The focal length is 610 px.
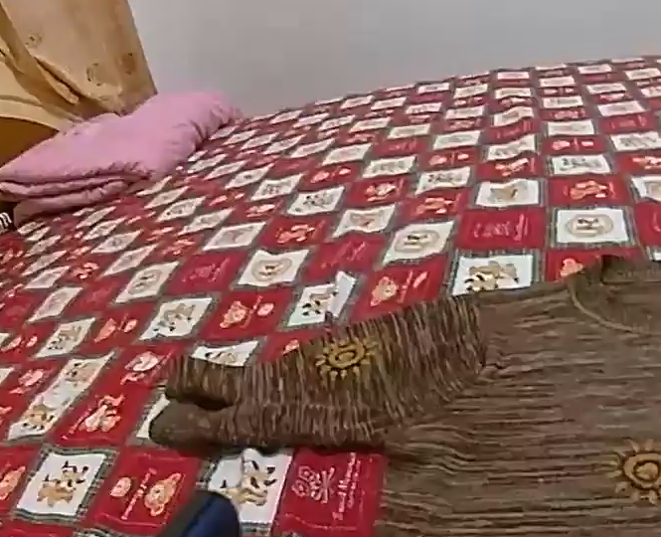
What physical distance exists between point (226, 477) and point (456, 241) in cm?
34.1

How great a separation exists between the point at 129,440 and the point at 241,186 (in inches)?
24.91

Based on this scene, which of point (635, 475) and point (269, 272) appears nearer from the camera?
point (635, 475)

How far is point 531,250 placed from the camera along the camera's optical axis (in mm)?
562

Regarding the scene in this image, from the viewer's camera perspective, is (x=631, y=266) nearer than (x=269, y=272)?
Yes

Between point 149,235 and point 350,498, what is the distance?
2.374 feet

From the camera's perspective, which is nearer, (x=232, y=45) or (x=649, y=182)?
(x=649, y=182)

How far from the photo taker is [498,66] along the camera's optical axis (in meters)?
2.12

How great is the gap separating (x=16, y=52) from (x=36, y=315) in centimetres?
111.5

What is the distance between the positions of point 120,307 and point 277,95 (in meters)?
1.76

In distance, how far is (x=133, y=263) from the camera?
0.87 metres

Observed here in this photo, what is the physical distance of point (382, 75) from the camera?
2.23 meters

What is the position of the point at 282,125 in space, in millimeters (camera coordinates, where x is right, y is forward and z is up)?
(-125, 1459, 342)

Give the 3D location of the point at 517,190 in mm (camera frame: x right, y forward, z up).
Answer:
(216, 690, 94)

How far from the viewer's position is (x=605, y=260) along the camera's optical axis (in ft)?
1.58

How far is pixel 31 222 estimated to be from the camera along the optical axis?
1.39 m

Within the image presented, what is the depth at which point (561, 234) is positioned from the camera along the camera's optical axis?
57.1 cm

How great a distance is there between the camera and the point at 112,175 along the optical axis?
1.30m

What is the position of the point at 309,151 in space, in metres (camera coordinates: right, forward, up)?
(-0.044, 1.118, 0.214)

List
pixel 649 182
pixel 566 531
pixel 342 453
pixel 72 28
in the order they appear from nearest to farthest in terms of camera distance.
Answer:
pixel 566 531
pixel 342 453
pixel 649 182
pixel 72 28

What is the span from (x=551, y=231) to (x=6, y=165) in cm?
136.2

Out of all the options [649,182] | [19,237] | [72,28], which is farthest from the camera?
[72,28]

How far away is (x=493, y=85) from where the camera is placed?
127.4cm
